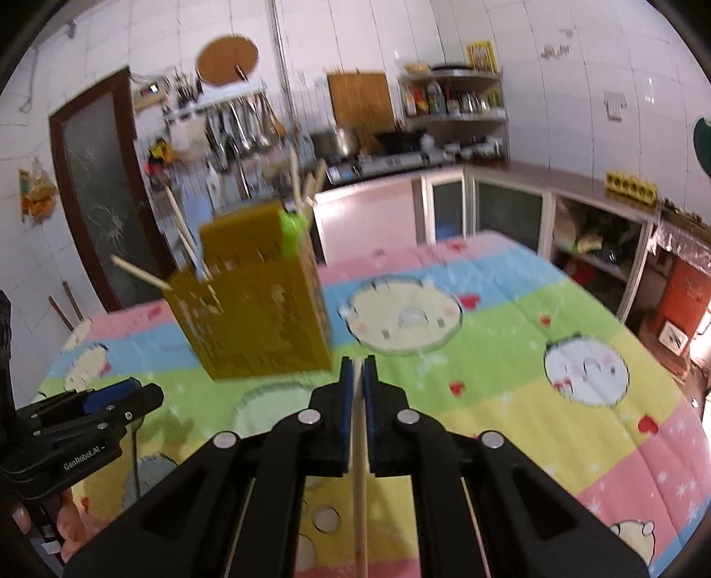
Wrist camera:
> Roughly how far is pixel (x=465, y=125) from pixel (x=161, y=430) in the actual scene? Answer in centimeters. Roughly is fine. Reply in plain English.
As the crow flies, pixel (x=465, y=125) to pixel (x=161, y=430) is 232 centimeters.
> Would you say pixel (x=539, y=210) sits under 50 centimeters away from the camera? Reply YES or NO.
NO
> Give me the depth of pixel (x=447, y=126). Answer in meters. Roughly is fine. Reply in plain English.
Pixel (x=447, y=126) is at a depth of 1.75 meters.
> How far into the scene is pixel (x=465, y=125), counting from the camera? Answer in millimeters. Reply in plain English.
From the lens, pixel (x=465, y=125) is about 1708 millimeters away.
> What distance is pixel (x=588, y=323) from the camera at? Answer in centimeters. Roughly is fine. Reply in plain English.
Along the camera's viewing axis, pixel (x=588, y=323) is 23 centimeters out.
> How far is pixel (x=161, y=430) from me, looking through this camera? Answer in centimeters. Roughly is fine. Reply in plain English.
Seen from the camera, pixel (x=161, y=430) lies at a depth of 22 centimeters.
